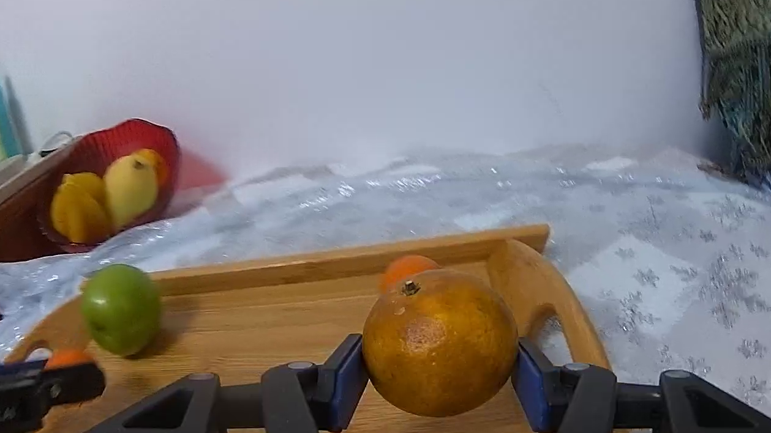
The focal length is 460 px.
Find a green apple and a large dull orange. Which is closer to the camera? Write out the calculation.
Green apple: pixel (120, 298), depth ≈ 22.5 cm
Large dull orange: pixel (440, 339), depth ≈ 11.6 cm
Depths: 11.6 < 22.5
Answer: large dull orange
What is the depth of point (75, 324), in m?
0.259
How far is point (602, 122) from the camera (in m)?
0.579
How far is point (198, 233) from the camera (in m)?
0.411
